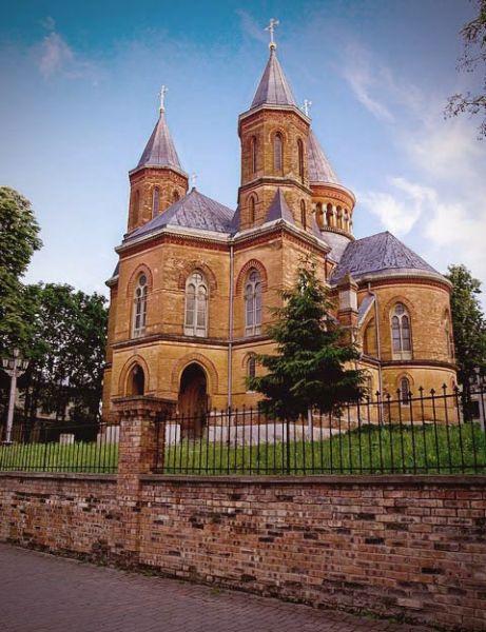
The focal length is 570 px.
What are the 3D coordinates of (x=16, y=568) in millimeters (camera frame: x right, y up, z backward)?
(-3786, -4217, -9477)

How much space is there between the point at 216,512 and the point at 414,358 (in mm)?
21494

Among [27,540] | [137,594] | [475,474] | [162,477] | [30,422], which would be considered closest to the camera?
[475,474]

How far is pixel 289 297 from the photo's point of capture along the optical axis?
18578 mm

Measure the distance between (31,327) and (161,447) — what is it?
2231 cm

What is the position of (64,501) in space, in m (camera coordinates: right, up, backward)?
(-3.38, -3.53, -10.76)

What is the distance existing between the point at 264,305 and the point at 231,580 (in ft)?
51.4

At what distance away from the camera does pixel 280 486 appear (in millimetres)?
7570

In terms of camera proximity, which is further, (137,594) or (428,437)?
(428,437)

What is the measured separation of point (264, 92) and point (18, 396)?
25.4 m

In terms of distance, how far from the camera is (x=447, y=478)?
6184mm

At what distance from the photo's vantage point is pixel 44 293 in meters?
36.6

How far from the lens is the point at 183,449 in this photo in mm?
14102

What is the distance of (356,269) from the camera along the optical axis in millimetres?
31312

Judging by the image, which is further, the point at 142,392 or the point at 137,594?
the point at 142,392

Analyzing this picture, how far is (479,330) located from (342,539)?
32.3 meters

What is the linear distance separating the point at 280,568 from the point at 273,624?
3.70 feet

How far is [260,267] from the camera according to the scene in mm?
23797

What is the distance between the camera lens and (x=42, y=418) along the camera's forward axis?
45406 millimetres

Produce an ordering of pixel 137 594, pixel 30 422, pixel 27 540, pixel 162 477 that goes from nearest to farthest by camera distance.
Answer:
pixel 137 594, pixel 162 477, pixel 27 540, pixel 30 422

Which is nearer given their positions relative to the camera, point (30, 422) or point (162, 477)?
point (162, 477)

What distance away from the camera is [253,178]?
26141 mm

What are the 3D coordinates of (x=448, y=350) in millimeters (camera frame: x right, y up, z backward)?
(10530, -1755, -29062)
